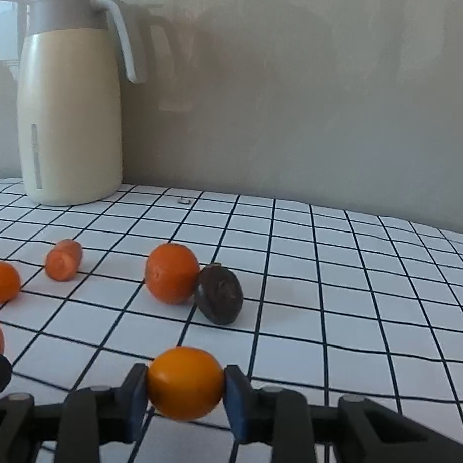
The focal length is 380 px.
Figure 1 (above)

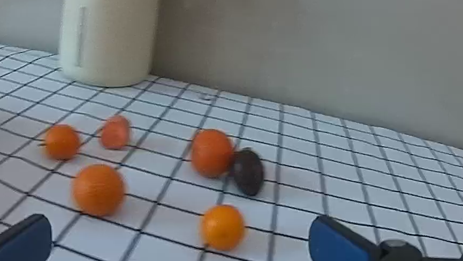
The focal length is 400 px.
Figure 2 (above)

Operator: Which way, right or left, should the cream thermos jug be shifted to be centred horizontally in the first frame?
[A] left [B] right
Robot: B
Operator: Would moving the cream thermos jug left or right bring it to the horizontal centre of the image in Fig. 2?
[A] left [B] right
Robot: B
